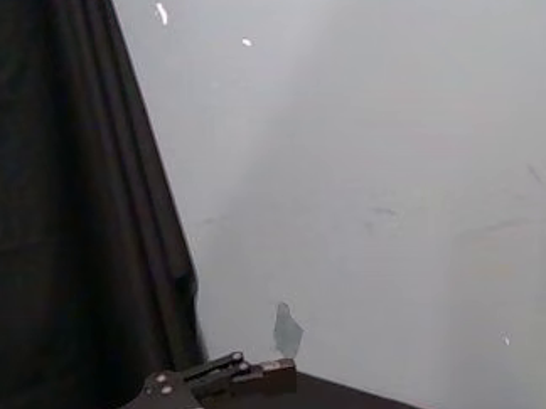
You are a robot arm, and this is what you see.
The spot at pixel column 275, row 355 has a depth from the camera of 82 centimetres.
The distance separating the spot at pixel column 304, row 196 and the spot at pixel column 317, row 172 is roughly 4 centimetres.
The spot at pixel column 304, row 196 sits 69 centimetres from the camera.
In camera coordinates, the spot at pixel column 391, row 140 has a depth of 57 centimetres.
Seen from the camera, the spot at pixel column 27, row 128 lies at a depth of 89 centimetres.
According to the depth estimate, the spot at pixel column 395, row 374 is 62 centimetres from the camera.
